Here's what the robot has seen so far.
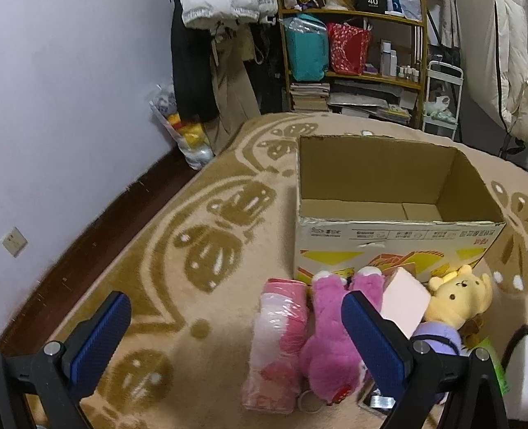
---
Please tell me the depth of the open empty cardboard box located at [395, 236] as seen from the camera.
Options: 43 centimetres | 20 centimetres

20 centimetres

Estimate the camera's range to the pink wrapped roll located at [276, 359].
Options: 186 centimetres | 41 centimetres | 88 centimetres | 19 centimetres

19 centimetres

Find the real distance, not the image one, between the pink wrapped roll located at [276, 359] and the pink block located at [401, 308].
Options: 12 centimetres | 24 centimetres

12 centimetres

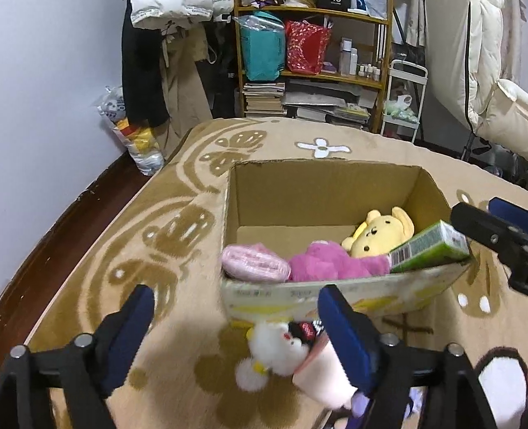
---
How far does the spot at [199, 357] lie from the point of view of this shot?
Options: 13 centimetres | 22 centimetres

22 centimetres

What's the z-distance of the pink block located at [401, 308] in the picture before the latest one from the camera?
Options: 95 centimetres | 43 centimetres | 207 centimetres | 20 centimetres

20 centimetres

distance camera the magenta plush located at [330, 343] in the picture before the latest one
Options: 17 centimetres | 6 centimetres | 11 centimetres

17 centimetres

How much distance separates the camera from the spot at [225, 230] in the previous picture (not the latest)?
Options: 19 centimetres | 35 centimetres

35 centimetres

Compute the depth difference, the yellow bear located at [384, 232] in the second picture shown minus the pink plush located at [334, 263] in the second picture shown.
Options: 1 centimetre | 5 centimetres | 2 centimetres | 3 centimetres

5 centimetres

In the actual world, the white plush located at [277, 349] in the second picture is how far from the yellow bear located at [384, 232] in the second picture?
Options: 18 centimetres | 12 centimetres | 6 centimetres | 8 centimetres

18 centimetres

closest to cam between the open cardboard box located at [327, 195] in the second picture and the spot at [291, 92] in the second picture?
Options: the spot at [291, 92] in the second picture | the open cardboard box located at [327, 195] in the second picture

the open cardboard box located at [327, 195] in the second picture

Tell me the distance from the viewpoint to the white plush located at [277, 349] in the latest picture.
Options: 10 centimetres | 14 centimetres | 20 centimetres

20 centimetres

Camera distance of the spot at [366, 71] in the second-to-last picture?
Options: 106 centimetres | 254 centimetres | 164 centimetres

106 centimetres

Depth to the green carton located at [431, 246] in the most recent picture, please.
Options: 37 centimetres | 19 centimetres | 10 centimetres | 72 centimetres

19 centimetres

